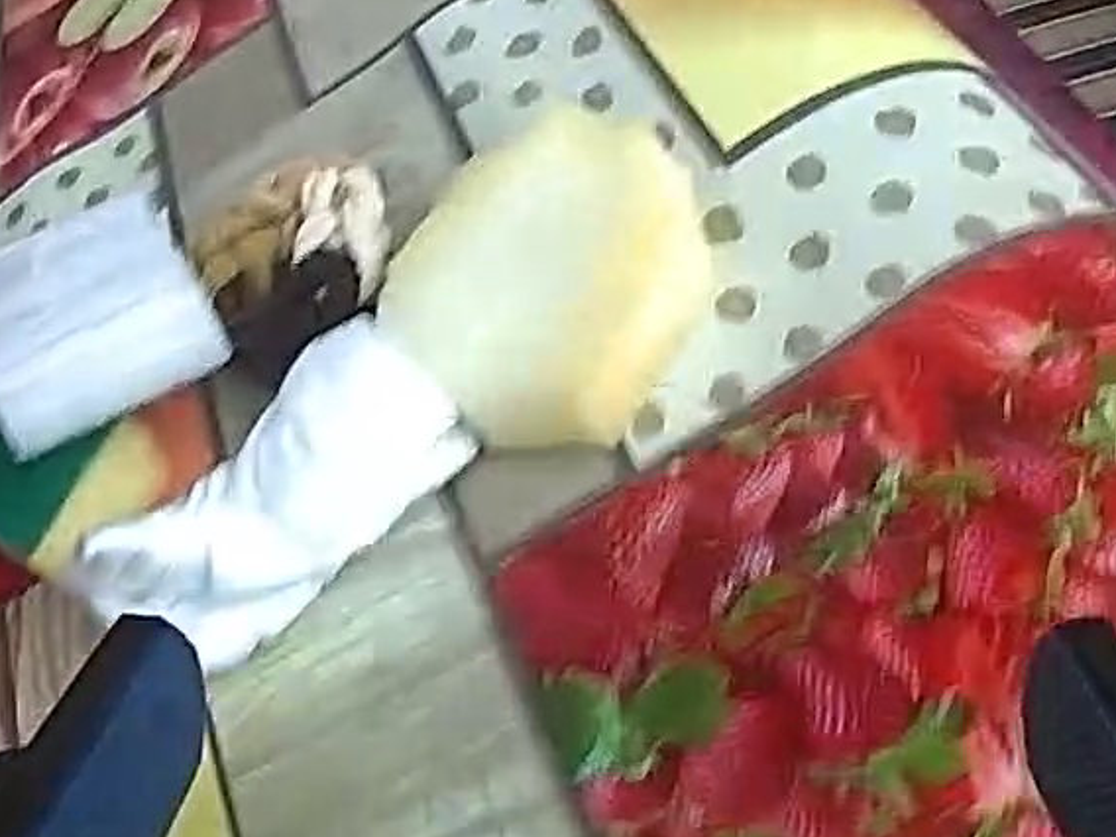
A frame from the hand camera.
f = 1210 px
required jaw opening for the pale yellow foam sponge = 5.9 cm
depth reading for the pale yellow foam sponge = 23.7 cm
